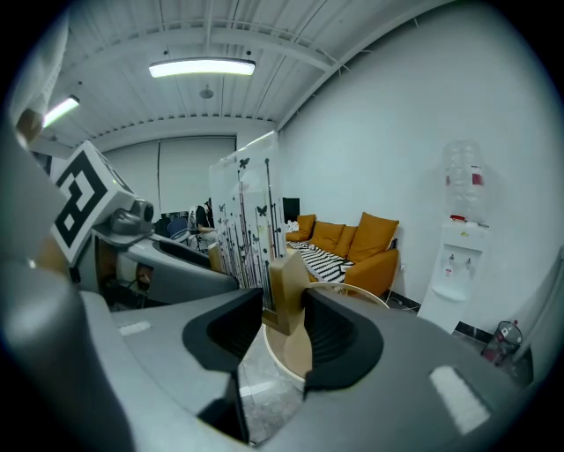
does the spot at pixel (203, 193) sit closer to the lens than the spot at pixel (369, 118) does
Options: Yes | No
No
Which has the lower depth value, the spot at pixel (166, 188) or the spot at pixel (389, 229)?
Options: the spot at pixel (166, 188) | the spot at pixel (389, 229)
the spot at pixel (389, 229)
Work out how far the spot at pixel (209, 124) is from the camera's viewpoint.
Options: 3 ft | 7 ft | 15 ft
7 ft
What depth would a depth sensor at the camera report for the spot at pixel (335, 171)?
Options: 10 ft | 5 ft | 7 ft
5 ft
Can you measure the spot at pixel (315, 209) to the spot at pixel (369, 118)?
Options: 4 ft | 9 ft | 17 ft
4 ft
